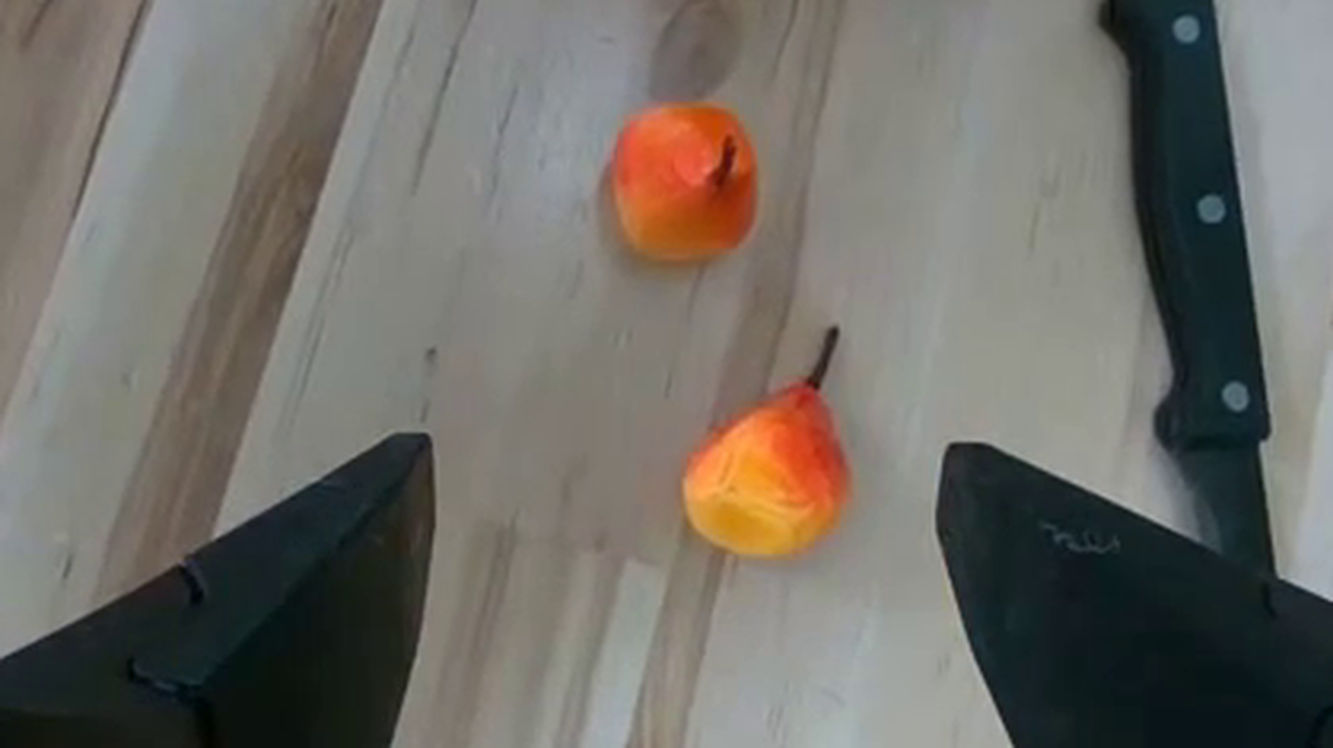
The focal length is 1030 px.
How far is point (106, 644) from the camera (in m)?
0.06
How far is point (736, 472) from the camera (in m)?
0.19
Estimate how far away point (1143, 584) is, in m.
0.07
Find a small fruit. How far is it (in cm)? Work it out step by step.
Pixel: (682, 173)
Edge pixels: (683, 106), (683, 259)
Span in the image = 259 − 106 = 153 px
Actual span ≈ 2.9 cm
Distance from the camera = focal length × actual span ÷ span in the image = 1030 × 2.9 ÷ 153 = 19.5 cm
